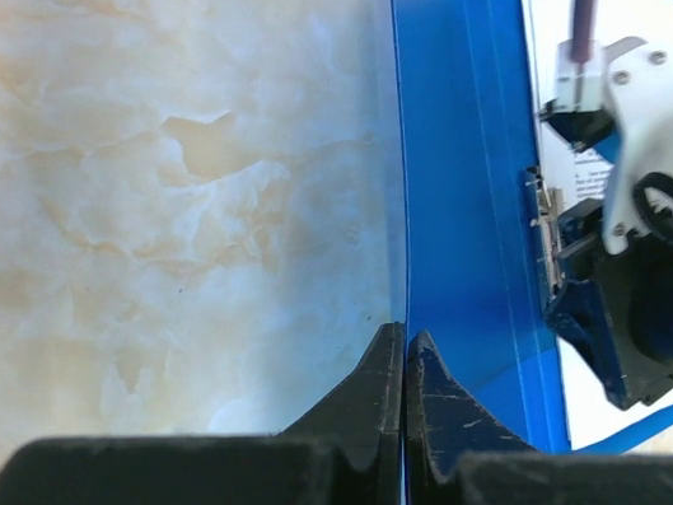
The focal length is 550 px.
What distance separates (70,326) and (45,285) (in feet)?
0.060

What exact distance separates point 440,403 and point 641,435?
37.2 centimetres

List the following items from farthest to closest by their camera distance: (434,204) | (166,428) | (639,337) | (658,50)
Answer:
(434,204) > (166,428) > (639,337) > (658,50)

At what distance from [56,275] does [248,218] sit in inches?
3.14

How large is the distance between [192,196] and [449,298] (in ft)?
0.459

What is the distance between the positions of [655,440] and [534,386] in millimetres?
154

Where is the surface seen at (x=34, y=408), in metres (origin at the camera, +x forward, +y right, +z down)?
(0.225, -0.116, 0.061)

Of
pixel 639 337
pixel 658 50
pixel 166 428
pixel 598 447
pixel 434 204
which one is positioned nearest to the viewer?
pixel 658 50

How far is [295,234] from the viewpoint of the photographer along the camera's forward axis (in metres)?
0.269

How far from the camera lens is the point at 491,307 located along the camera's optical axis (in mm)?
303

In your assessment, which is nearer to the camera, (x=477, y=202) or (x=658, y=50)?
(x=658, y=50)

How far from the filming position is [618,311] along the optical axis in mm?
222

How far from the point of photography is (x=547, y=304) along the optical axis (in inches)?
12.64

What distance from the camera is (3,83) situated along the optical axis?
0.221 m

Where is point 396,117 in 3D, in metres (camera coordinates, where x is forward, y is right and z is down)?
(0.285, 0.032, -0.069)

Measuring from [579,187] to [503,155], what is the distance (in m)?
0.077

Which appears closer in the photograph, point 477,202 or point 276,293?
point 276,293

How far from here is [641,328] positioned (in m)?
0.219

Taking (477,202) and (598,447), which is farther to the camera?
(598,447)

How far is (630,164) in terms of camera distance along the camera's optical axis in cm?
19.8

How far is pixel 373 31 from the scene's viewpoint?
0.934 ft

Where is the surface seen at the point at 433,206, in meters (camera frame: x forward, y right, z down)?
(0.288, 0.052, -0.024)

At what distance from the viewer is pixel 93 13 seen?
0.233 meters
